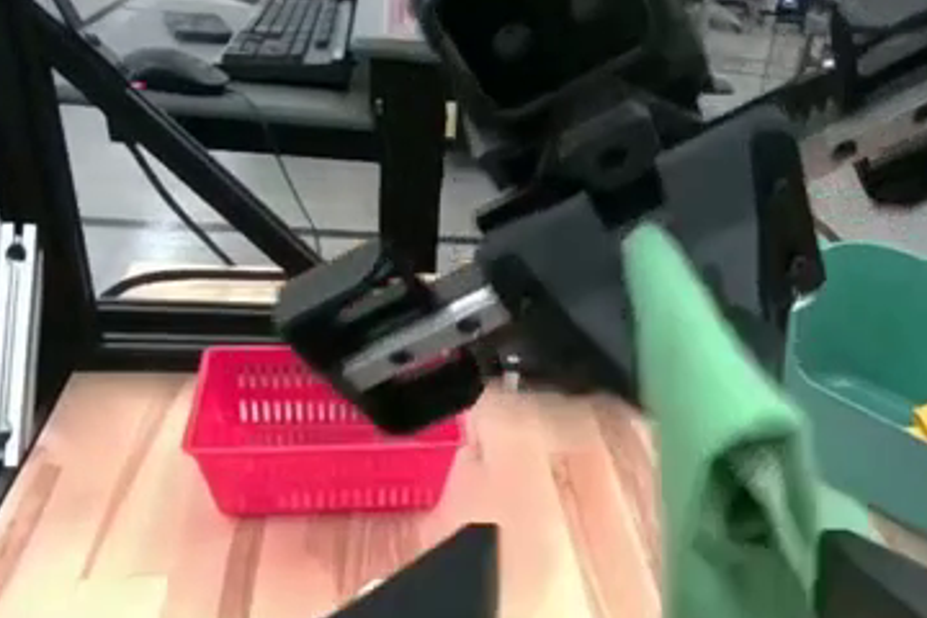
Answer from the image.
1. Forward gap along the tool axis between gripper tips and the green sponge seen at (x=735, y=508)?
2.4 centimeters
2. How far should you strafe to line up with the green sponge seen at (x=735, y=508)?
Right by 1.4 centimeters
